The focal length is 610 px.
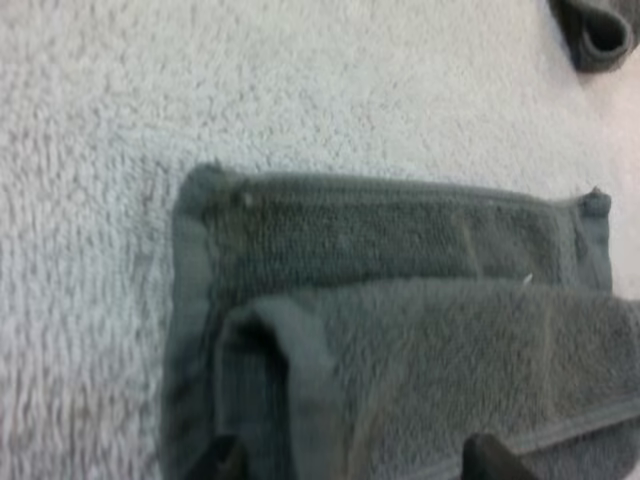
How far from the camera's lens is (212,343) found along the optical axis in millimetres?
116

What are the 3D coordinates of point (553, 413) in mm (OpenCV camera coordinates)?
(61, 45, 171)

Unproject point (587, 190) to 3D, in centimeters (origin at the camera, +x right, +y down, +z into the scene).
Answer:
(14.0, -3.3, 34.0)

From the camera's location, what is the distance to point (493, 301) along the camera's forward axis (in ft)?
0.53

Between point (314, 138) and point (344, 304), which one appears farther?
point (314, 138)

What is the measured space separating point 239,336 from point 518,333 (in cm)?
8.2

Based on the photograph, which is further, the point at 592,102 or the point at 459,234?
the point at 592,102

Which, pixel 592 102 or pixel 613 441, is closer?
pixel 613 441

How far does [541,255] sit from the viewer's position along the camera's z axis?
7.46 inches

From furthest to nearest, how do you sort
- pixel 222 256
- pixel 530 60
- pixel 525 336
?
pixel 530 60
pixel 525 336
pixel 222 256

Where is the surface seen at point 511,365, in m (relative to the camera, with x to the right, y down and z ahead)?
(0.047, 0.030, 0.161)

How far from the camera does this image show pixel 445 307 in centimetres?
15.0

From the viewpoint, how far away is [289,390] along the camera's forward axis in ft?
0.39

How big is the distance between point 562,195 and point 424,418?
0.697 feet

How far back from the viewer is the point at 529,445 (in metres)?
0.16

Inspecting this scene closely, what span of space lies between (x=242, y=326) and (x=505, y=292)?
0.08 metres

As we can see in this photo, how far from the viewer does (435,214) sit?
0.16 m

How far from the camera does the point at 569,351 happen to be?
0.18 metres

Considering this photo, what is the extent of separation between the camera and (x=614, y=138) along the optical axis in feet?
1.23

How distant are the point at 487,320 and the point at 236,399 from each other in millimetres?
74

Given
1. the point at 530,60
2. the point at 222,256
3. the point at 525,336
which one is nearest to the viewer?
the point at 222,256

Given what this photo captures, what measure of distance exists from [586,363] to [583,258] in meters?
0.04

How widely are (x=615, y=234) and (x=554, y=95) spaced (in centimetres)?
8.6
